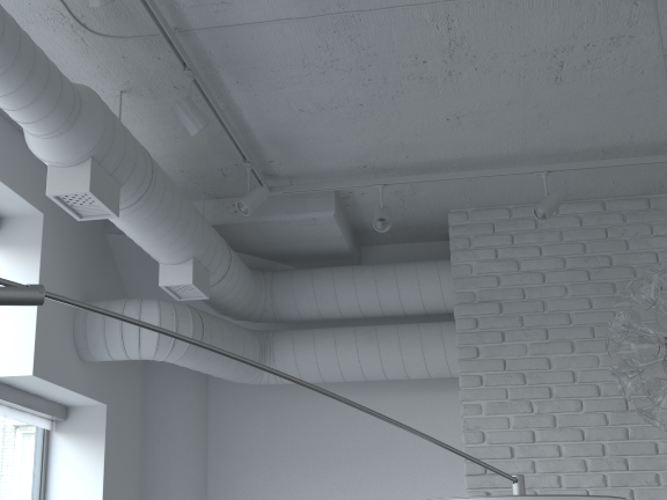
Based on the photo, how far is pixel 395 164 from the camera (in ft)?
16.8

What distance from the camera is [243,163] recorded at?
4804mm

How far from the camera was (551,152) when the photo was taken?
5022 millimetres

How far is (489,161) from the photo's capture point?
511 cm

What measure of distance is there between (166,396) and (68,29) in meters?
2.90

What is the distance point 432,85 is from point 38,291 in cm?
306

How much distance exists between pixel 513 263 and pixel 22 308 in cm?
260

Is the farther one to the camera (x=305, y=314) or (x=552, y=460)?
(x=305, y=314)

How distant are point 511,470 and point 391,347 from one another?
91 cm

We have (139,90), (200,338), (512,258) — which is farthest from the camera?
(512,258)

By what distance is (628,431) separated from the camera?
17.5ft

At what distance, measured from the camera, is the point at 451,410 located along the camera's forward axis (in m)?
6.06

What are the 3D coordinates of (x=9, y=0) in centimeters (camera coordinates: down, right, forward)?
(-87, -113, 351)

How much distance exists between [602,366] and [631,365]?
2.45m

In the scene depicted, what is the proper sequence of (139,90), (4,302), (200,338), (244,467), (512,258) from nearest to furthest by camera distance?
1. (4,302)
2. (139,90)
3. (200,338)
4. (512,258)
5. (244,467)

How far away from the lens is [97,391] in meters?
5.34

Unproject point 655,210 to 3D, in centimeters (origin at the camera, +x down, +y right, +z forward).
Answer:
(-22, 172, 562)

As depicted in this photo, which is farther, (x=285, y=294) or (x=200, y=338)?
(x=285, y=294)

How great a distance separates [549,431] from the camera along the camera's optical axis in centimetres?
537

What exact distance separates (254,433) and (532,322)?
5.96 ft

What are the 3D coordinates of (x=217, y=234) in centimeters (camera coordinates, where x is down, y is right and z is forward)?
(-8, -58, 509)

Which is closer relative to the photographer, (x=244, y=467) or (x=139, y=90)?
(x=139, y=90)

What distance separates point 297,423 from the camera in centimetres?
618
